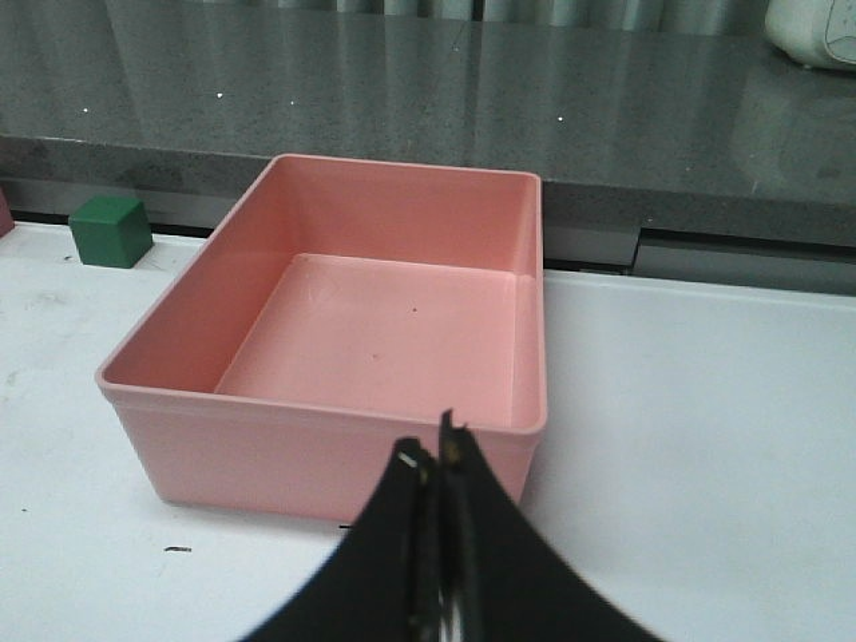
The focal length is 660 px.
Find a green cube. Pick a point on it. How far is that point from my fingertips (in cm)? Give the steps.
Where the fingertips would meet: at (440, 486), depth ≈ 11.7 cm
Green cube: at (111, 233), depth ≈ 60.2 cm
Ahead = object depth - fingertip depth = 60.2 - 11.7 = 48.5 cm
Right of the fingertips ≈ -28.6 cm
Down from the fingertips ≈ -9.7 cm
Total distance = sqrt(ahead^2 + right^2 + down^2) = sqrt(48.5^2 + (-28.6)^2 + (-9.7)^2) = 57.1 cm
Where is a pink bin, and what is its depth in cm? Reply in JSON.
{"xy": [364, 297], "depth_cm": 59.0}
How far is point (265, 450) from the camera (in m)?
0.361
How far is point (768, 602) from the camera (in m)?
0.366
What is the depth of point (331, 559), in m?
0.077
